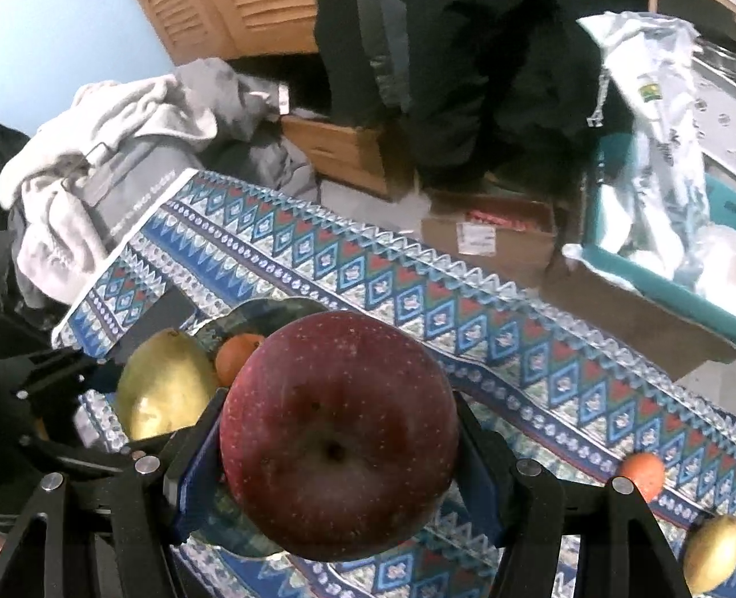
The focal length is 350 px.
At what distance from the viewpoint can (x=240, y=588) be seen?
0.22m

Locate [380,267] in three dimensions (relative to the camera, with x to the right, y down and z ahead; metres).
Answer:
(0.013, -0.033, 0.368)

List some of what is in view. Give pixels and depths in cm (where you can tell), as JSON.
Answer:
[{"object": "red apple", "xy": [338, 435], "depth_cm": 7.8}, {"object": "yellowish fruit", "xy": [712, 546]}]

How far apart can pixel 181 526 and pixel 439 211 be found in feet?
2.50

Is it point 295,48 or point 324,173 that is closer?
point 295,48

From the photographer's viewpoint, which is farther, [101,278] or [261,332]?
[101,278]

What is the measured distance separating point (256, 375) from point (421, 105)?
0.46 meters

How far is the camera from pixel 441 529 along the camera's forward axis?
226 mm

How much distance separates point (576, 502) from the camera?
0.210 feet

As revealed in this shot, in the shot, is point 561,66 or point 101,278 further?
point 101,278

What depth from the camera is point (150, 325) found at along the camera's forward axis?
0.40 m

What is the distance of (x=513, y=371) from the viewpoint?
27.3 centimetres

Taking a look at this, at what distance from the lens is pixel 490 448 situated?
0.08m

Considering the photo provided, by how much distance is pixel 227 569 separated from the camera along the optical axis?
0.23m

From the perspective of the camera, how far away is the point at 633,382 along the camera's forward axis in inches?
9.66

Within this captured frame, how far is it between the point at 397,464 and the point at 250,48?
91.3 centimetres

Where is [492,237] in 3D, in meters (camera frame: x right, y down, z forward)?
(0.238, -0.117, 0.639)

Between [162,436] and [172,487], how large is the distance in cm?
9.8
